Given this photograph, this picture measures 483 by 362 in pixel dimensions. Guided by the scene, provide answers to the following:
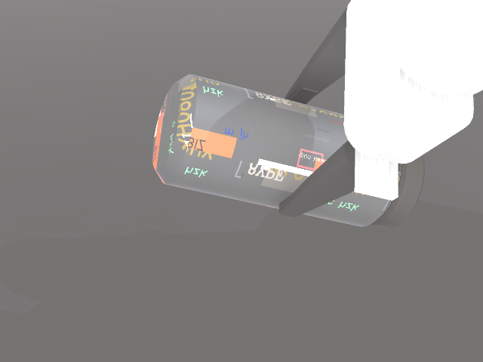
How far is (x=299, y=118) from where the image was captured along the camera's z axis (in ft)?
1.490

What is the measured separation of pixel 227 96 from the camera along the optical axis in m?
0.442

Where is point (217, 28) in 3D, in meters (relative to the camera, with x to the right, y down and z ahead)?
(-0.030, -0.191, 1.051)

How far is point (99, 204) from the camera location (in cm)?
62.3

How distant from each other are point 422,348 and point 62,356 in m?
0.197

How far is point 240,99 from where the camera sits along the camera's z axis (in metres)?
0.445

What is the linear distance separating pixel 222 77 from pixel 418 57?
56.3cm

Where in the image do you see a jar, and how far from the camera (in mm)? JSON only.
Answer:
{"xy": [263, 151], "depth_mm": 441}

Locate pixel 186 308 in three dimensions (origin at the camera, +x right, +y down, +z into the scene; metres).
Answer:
(-0.032, 0.076, 0.499)

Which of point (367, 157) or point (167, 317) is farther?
point (167, 317)

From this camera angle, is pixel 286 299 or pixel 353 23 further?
pixel 286 299

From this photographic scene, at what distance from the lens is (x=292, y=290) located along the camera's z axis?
0.515m

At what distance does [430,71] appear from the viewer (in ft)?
1.080

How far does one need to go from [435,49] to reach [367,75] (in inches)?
1.84

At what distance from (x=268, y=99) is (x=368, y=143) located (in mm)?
104

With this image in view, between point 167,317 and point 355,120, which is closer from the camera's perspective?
point 355,120

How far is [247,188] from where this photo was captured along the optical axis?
0.451 meters

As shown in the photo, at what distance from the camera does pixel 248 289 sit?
516 millimetres
